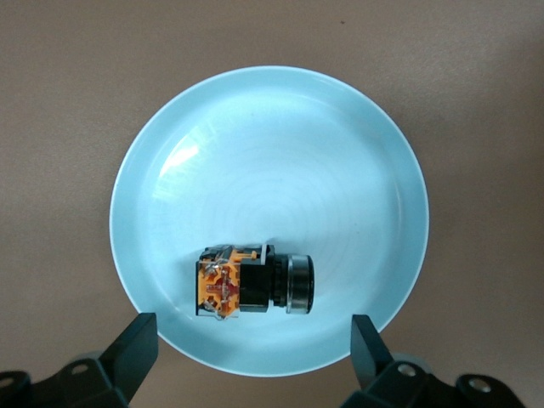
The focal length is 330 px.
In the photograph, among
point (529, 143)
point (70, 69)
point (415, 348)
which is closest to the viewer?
point (70, 69)

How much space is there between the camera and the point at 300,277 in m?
0.186

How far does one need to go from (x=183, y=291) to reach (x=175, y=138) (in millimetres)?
95

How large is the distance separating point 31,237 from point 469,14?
302 millimetres

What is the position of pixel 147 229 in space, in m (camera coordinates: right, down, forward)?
(-0.077, 0.013, 0.200)

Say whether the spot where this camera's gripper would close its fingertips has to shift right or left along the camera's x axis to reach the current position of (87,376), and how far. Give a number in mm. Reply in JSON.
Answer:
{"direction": "left", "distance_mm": 47}

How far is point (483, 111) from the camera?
0.686 feet

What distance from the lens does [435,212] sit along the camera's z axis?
0.219m

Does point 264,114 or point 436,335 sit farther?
point 436,335

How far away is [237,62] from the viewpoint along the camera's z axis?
0.194 meters

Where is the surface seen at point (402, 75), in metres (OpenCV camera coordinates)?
(0.079, -0.082, 0.202)

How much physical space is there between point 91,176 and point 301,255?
137 millimetres

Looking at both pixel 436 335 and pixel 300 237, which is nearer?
pixel 300 237

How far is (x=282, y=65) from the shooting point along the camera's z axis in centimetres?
19.7

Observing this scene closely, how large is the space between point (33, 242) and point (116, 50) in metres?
0.128

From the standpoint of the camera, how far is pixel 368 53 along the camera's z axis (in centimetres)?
19.8

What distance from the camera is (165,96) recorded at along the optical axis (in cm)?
19.5

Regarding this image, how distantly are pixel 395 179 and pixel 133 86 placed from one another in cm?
16.7

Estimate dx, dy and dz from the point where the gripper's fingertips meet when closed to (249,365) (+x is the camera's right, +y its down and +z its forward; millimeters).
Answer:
(-6, 39, 45)

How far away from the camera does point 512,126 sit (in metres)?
0.212

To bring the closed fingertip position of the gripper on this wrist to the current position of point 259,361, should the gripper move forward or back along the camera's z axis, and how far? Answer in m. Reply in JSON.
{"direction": "forward", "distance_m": 0.048}

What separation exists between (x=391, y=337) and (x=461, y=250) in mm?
77

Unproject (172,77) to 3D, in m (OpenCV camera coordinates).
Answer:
(-0.060, -0.077, 0.193)

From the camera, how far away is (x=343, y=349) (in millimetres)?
210

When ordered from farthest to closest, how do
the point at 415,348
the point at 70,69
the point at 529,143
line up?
1. the point at 415,348
2. the point at 529,143
3. the point at 70,69

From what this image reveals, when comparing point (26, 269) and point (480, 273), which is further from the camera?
point (480, 273)

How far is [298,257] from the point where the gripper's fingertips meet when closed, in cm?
5.2
